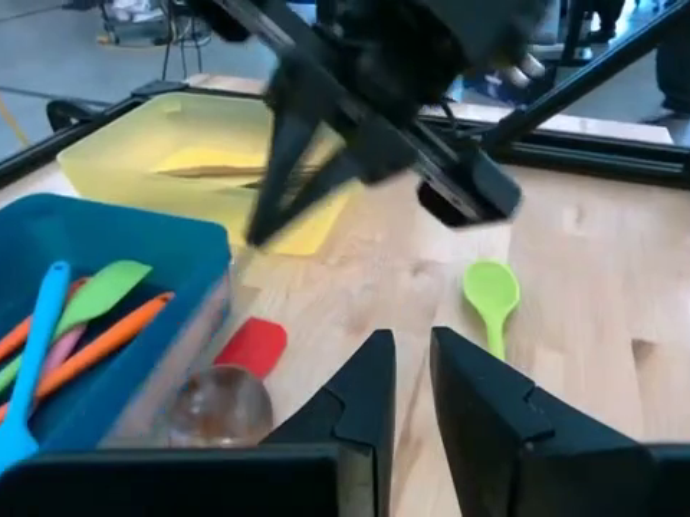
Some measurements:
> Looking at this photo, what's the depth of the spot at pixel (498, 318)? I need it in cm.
33.4
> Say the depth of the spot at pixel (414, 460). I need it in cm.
26.3
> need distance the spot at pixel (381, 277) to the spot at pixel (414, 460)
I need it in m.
0.163
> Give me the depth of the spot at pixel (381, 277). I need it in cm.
39.2
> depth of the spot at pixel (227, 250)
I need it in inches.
13.0
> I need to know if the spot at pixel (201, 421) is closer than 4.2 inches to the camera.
No.
